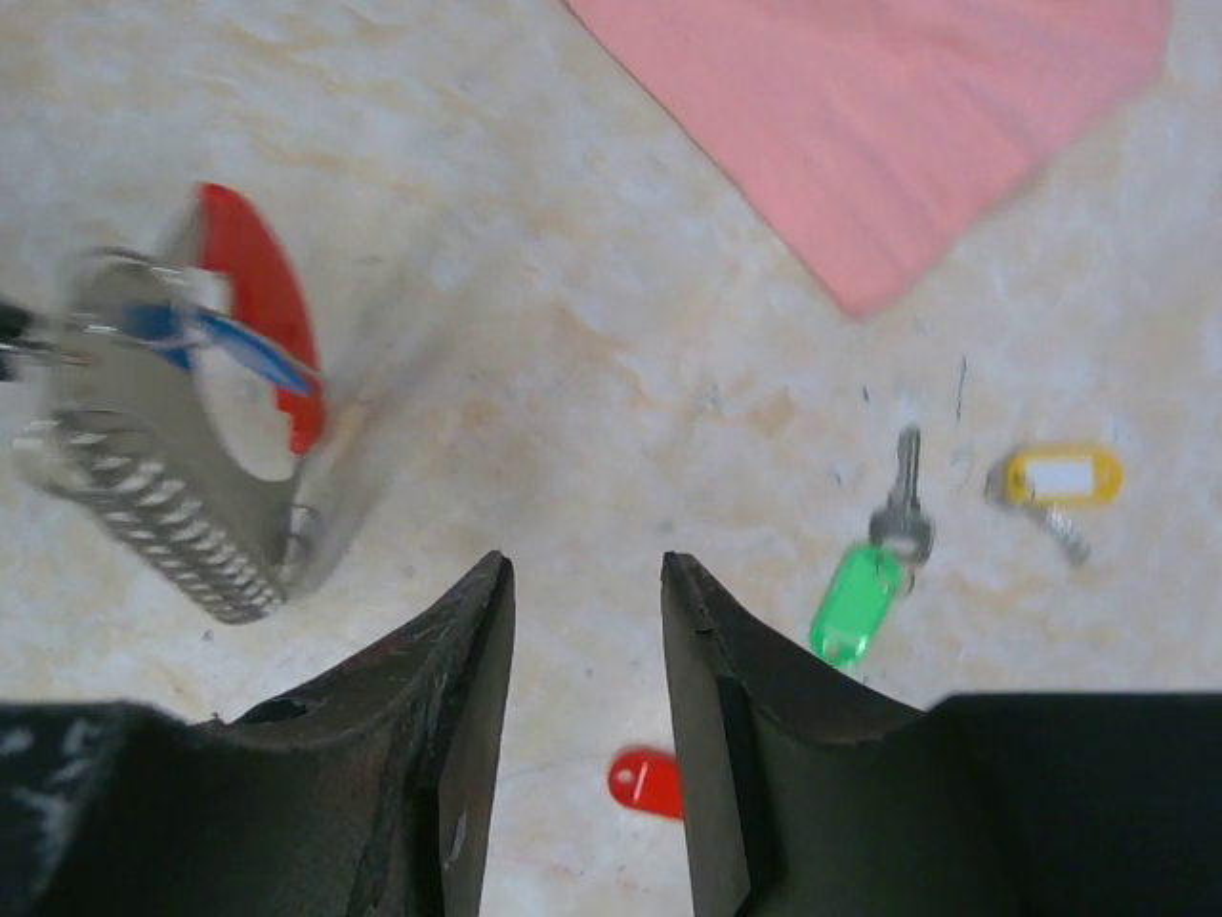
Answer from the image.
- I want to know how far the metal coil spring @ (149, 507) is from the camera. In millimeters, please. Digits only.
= 169
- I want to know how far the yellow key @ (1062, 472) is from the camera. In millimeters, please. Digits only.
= 290
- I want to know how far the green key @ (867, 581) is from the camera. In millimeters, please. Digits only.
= 281
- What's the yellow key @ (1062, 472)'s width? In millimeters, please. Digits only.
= 24
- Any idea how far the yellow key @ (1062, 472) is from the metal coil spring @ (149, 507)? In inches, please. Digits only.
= 12
